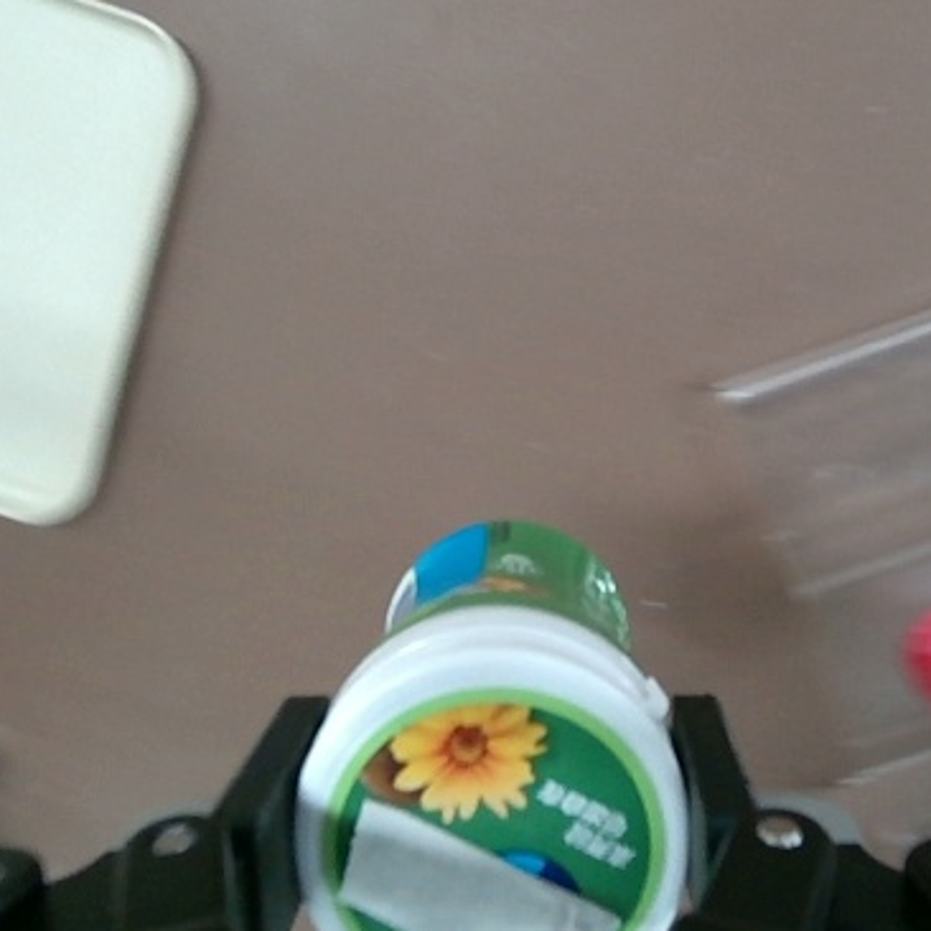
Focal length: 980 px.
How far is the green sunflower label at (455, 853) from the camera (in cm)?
12.8
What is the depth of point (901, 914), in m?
0.098
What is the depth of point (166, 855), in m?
0.101
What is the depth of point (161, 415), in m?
0.513
